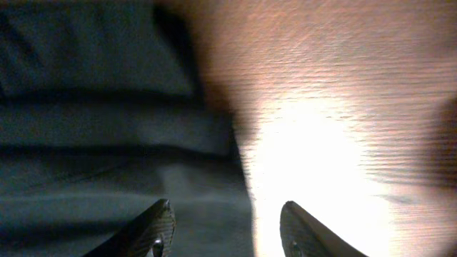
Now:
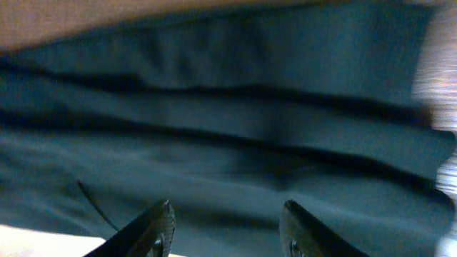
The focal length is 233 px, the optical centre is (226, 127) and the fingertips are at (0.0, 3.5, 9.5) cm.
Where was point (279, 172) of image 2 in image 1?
[108, 172]
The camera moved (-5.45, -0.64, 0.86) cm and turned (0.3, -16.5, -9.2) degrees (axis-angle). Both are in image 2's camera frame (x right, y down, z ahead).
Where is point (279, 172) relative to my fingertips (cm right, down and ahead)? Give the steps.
In image 1: (108, 172)
Lens distortion: small
Corrected for the turn = (108, 172) rotated by (-0.3, 16.5, 9.2) degrees = (178, 156)
Disparity in x = 178 - 279 = -101 px
Pixels from centre = 178 - 226 = -48 px
Depth = (focal length * move right - pixels from centre * move ahead) / disparity = (233 * (-5.45) - (-48) * 0.86) / (-101) = (-1269.85 - (-41.28)) / (-101) = -1228.57 / (-101) = 12.2 cm
Right of the camera = (x - centre x) * depth / focal length = (279 - 226) * 12.2 / 233 = 2.8 cm
Down from the camera = (y - centre y) * depth / focal length = (172 - 127) * 12.2 / 233 = 2.4 cm
Offset = (right, down, depth) - fingertips = (2.8, 2.4, 12.2) - (0.0, 3.5, 9.5) = (2.8, -1.1, 2.7) cm
If I closed now, would that point be between the fingertips? no
